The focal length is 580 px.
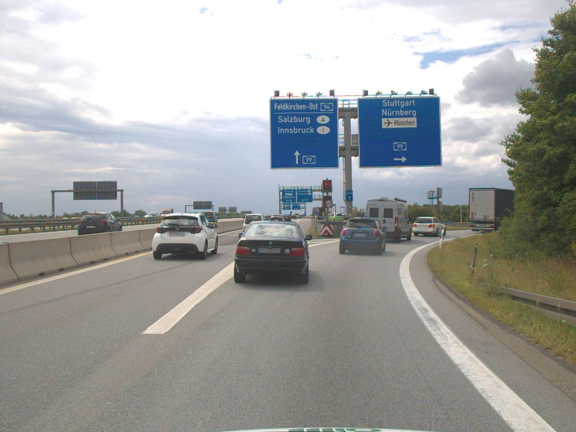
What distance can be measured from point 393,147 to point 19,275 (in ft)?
129

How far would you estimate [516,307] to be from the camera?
9.00 m

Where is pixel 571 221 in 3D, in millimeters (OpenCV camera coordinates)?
(8627, 164, 17469)

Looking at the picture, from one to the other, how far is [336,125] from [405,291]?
37.8m

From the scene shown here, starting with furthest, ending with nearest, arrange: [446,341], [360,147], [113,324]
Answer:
[360,147] > [113,324] > [446,341]

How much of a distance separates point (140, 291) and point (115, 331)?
4.06 meters

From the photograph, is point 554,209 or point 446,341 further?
point 554,209

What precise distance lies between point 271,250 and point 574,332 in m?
6.55

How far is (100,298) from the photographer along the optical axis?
10677 mm

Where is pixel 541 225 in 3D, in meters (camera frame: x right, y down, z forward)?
(8.47, 0.32, 19.15)

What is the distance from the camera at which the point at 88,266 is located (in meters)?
16.8

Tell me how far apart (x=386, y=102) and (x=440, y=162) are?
6679 mm

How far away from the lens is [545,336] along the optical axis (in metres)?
7.08

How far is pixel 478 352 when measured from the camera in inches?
259

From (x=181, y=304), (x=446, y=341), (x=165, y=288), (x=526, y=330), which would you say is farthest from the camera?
(x=165, y=288)

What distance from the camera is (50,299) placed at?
10470 mm

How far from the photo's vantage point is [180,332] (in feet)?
24.8

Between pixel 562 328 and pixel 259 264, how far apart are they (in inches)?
250

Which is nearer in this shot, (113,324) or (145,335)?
(145,335)

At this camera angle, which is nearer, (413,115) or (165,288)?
(165,288)

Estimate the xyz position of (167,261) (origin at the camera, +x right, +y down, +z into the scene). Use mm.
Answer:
(-3862, 1387, 18850)

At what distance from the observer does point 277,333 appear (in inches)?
297

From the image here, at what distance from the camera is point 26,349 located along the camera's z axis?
6.68 meters
